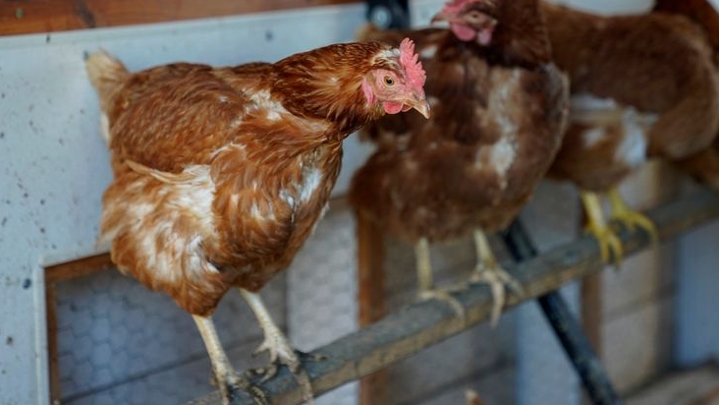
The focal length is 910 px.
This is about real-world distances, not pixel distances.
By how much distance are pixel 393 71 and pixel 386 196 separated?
845mm

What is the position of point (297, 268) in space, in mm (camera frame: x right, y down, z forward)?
(-167, 177, 2429)

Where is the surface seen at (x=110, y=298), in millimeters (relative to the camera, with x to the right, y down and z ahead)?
(-558, 215, 2038)

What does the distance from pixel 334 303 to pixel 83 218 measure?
0.88 meters

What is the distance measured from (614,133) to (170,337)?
128 cm

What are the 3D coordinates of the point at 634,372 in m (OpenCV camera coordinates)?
(1.14, 0.70, 3.75)

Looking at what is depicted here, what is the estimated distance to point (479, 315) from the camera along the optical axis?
7.26ft

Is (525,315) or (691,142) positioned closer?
(691,142)

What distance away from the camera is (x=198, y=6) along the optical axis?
2.00 metres

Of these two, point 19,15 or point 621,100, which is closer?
point 19,15

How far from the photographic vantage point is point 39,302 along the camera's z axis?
5.86 feet

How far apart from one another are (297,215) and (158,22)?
0.63m

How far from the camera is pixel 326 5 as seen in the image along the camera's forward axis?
229cm

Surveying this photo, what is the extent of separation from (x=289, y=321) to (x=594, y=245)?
0.88 metres

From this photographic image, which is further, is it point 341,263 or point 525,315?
point 525,315

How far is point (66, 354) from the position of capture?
1.96m

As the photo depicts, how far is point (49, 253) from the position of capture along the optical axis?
1.80 meters

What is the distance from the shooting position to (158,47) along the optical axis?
1939 millimetres

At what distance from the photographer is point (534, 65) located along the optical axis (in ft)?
6.59

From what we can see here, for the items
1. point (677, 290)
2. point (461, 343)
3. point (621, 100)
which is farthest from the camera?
point (677, 290)

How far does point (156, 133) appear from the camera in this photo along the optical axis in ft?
5.17

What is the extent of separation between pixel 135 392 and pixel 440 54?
3.39 feet

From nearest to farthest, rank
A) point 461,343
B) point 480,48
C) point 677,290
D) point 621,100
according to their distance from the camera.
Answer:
1. point 480,48
2. point 621,100
3. point 461,343
4. point 677,290
